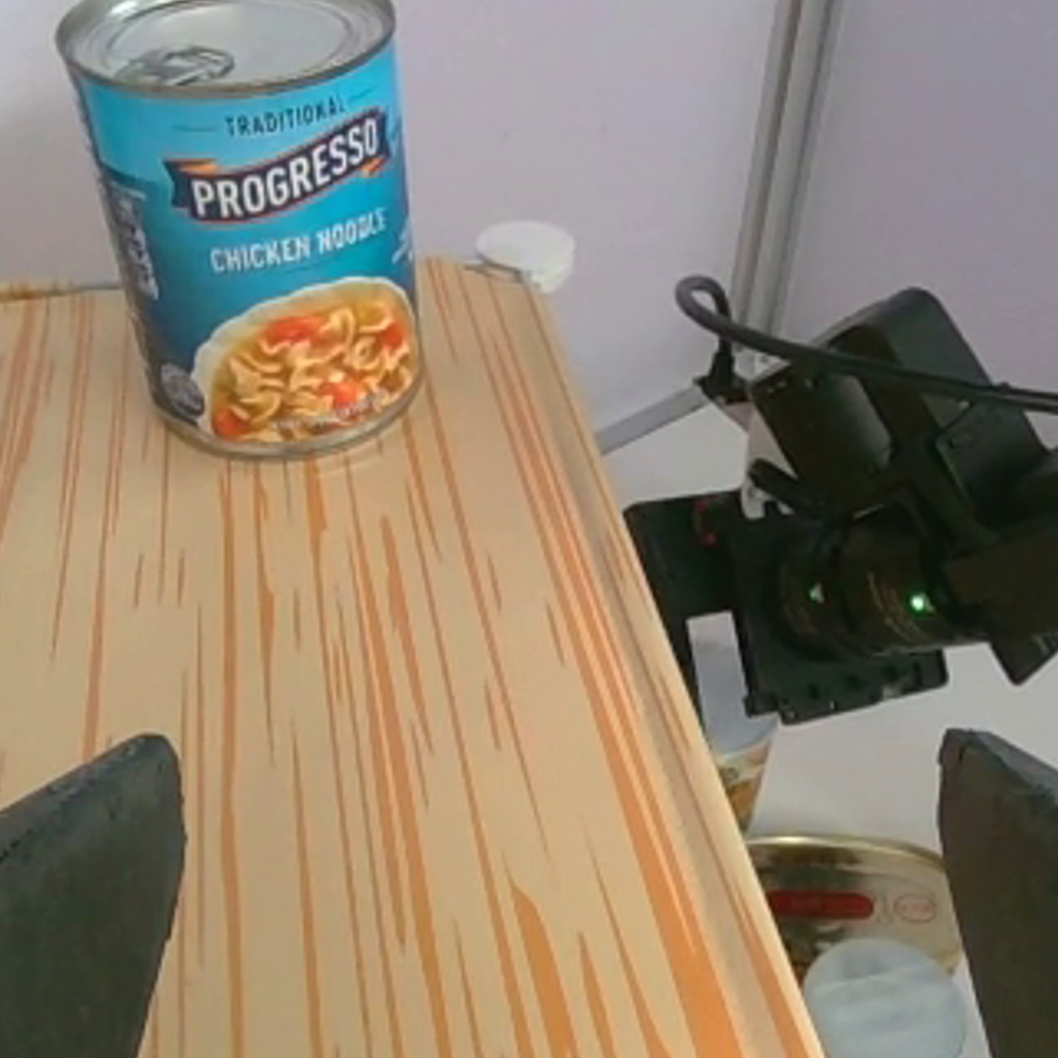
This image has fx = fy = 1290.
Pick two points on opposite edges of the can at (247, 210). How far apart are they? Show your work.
Physical size ≈ 7.9 cm
Endpoints: (108, 222), (407, 197)
Size in the image = √((407 - 108)² + (222 - 197)²) = 300 px
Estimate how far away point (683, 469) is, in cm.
90.6
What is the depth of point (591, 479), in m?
0.36
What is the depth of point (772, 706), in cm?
52.7
